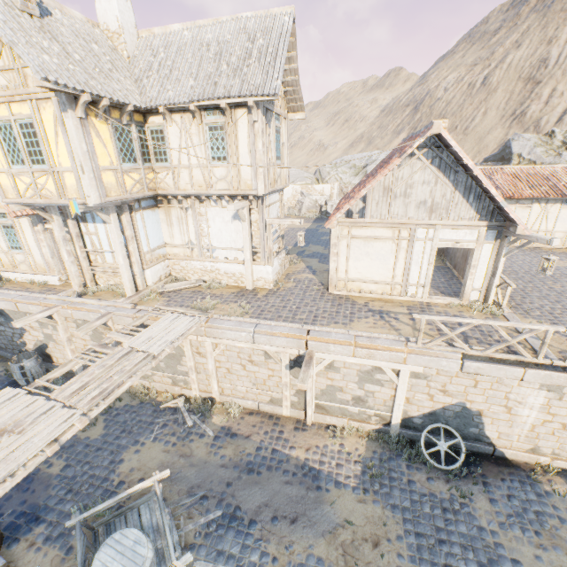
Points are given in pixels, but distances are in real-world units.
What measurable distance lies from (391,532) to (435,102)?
73.1m

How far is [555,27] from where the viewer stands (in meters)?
47.6

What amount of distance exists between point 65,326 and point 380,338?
12.0m

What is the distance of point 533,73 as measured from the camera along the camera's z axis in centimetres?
4503

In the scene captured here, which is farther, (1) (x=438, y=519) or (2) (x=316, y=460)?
(2) (x=316, y=460)

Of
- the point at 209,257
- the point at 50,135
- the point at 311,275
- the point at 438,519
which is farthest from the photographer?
the point at 311,275

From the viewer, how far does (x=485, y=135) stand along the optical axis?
44.6 meters

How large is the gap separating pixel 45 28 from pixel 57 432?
10931mm

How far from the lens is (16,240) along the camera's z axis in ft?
43.1

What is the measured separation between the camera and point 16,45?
679cm

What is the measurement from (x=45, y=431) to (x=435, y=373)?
9456 millimetres

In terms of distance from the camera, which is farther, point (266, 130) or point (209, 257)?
point (209, 257)

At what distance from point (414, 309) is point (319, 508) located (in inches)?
274

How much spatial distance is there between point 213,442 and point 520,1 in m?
103

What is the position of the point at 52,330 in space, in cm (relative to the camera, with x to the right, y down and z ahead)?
(-969, 199, 1190)

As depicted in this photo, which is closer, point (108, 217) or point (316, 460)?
point (316, 460)

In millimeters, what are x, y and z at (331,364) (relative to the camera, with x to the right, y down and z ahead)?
(1526, 2562, 8961)

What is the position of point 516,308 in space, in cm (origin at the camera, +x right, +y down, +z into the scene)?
(851, 92, 1034)

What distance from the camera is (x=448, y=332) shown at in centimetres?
772

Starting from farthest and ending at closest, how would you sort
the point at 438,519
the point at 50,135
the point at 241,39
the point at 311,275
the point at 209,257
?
the point at 311,275
the point at 209,257
the point at 241,39
the point at 50,135
the point at 438,519

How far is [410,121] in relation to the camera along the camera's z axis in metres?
61.3

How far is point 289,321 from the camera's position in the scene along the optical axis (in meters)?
9.87

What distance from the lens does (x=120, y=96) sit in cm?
917
